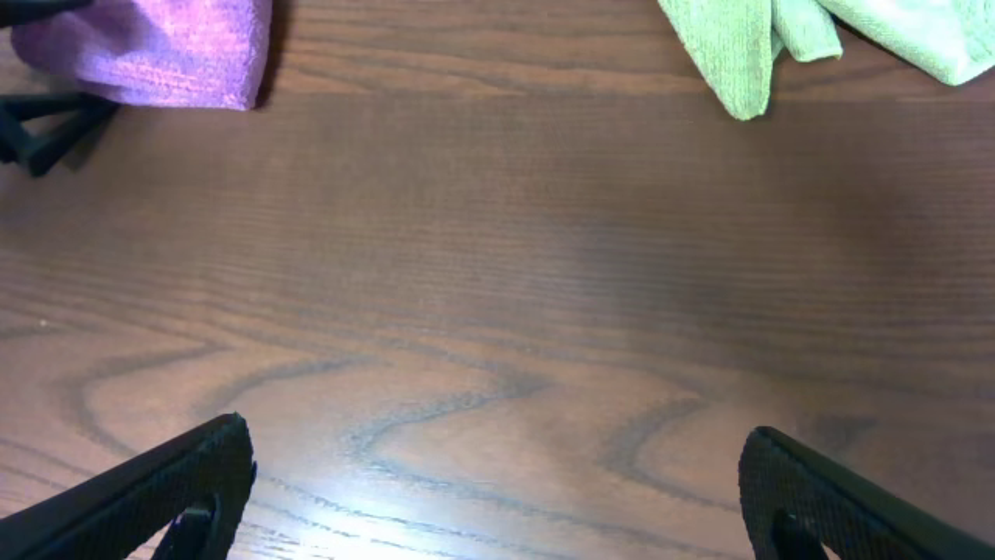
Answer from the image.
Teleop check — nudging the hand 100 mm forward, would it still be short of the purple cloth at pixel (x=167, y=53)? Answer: yes
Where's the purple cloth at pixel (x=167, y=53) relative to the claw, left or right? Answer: left
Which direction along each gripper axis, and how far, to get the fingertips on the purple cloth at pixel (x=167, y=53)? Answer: left by 219 mm, up by 69 mm, forward by 291 mm
